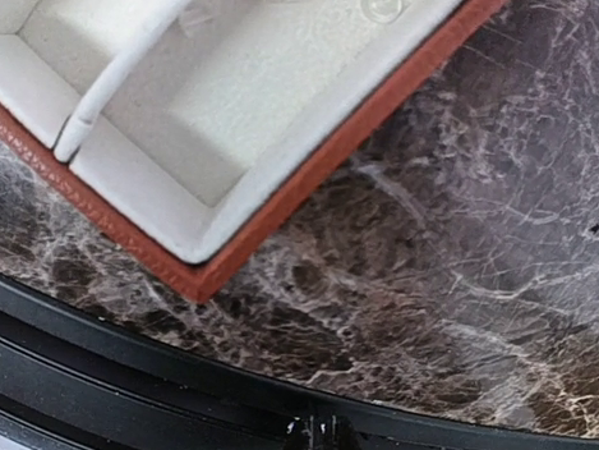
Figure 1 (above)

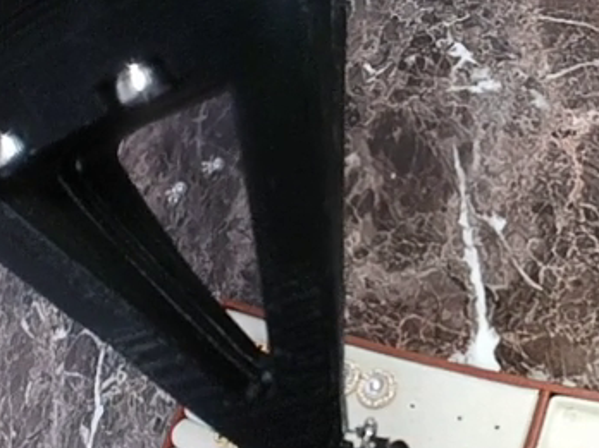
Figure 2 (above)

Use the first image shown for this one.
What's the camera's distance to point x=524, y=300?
92 millimetres
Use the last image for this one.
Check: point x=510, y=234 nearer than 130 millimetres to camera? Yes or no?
no
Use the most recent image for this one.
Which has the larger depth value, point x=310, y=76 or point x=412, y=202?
point x=412, y=202
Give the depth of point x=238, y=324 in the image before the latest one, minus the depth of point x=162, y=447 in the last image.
-170 millimetres
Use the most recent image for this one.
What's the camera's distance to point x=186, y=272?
100 millimetres
